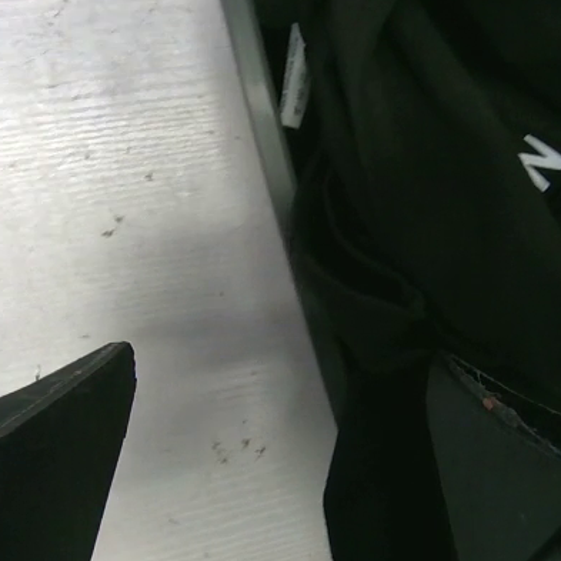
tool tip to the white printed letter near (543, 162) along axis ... 27 mm.
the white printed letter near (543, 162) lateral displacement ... Right 62 mm.
